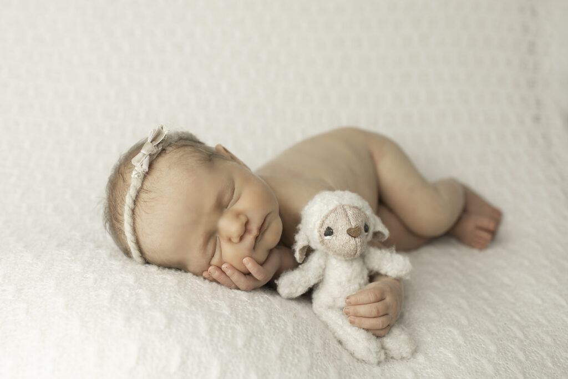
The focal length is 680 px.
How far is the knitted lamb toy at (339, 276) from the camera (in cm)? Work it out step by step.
Edge pixels: (356, 193), (356, 358)
Physical span ≈ 11.6 cm
Span in pixels = 358 - 193 = 165 px
Depth = focal length * physical span / span in pixels = 680 * 11.6 / 165 = 47.8 cm
